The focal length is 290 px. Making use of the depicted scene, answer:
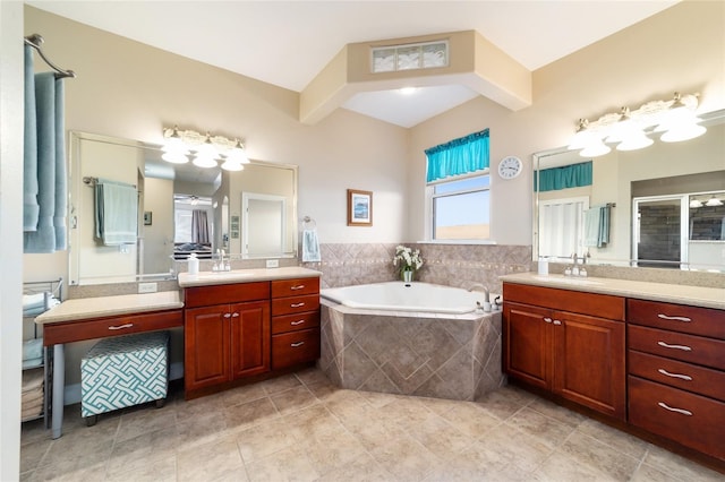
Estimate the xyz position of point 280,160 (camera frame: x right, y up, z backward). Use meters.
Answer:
(-0.86, 0.85, -3.00)

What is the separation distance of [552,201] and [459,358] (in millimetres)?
1661

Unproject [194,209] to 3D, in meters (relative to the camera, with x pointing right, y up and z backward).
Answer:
(-1.52, 0.28, -2.58)

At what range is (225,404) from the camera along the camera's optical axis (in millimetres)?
2090

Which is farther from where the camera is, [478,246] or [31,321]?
[478,246]

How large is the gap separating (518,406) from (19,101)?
2916 millimetres

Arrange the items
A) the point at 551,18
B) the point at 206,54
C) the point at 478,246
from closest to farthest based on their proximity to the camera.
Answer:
the point at 551,18
the point at 206,54
the point at 478,246

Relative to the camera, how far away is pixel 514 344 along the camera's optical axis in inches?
89.5

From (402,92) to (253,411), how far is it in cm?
317

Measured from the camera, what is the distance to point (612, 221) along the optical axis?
2264mm

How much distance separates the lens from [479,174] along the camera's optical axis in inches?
125

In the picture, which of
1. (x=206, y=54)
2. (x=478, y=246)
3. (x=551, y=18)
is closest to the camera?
(x=551, y=18)

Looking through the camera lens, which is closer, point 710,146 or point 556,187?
point 710,146

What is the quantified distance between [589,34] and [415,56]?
136 centimetres

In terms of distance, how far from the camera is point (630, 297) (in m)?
1.72

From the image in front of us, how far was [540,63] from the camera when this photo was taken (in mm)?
2562

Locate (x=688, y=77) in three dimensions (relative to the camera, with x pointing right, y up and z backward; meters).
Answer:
(2.19, 1.10, -1.92)

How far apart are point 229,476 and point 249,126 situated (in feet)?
8.99

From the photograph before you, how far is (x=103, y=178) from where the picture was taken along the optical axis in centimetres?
223

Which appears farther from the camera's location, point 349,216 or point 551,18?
point 349,216

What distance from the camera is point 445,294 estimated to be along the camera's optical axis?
3221 millimetres

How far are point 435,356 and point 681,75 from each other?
2.59 metres

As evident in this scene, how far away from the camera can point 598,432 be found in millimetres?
1788
